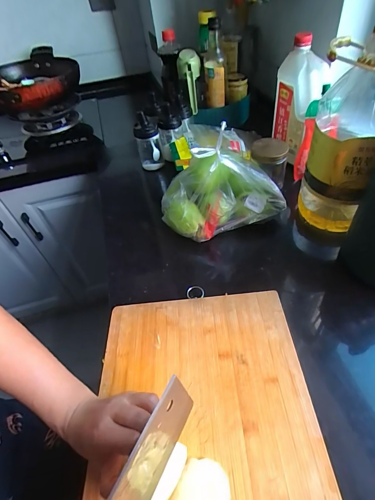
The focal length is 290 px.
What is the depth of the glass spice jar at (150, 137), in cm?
74.3
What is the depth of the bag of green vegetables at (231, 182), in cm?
56.6
